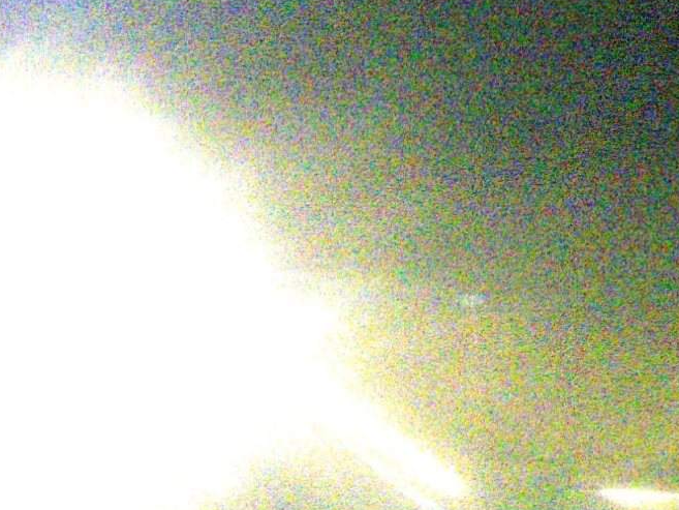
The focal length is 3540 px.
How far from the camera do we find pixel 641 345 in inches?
1286

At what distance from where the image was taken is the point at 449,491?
80.5 ft

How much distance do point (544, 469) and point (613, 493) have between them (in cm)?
330

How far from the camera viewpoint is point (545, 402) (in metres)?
33.8

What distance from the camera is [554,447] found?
2768cm

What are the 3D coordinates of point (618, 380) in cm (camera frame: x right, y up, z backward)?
(251, -112, -3196)

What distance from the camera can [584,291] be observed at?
134ft

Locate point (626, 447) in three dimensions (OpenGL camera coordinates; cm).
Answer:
(219, -145, -2697)

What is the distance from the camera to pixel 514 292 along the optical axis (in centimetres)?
4316

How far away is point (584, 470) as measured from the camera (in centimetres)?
2550

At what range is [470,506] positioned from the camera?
22865mm

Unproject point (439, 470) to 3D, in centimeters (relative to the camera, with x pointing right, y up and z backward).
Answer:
(76, -161, -2671)

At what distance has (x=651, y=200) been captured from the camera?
44.0 meters
